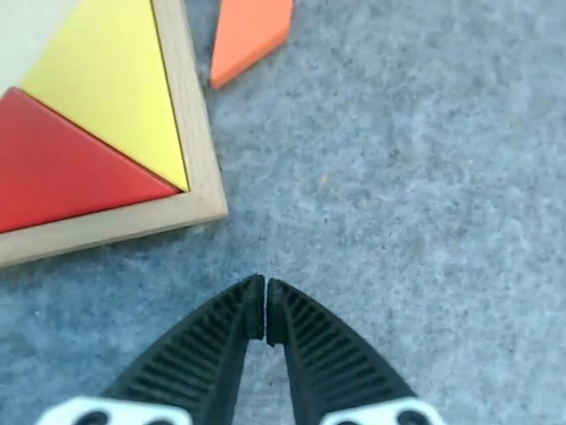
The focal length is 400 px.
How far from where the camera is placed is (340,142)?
0.470 feet

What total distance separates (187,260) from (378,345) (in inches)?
2.79

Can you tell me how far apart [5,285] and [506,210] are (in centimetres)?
17.4

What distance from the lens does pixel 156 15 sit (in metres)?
0.141

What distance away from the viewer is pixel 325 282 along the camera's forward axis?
136 mm

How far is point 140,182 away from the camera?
0.426ft

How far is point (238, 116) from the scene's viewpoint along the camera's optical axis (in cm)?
14.4

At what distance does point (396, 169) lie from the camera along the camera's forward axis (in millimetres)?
142

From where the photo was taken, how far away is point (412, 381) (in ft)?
0.434

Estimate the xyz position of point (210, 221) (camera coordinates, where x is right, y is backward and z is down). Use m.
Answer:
(-0.029, -0.139, 0.003)

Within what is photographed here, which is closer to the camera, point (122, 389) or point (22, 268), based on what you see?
point (122, 389)

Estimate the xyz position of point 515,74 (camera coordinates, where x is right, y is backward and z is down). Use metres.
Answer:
(0.082, -0.147, -0.051)

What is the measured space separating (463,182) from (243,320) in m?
0.090

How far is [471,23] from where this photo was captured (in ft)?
0.493

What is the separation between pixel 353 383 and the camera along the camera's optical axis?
8.4 cm

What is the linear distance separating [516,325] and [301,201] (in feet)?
0.274

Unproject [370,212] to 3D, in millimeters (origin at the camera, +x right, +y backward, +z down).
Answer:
(27, -140, 0)

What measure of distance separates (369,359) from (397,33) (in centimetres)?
11.9

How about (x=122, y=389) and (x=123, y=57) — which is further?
(x=123, y=57)

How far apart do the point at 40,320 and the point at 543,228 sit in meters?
0.174

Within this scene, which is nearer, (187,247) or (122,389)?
(122,389)
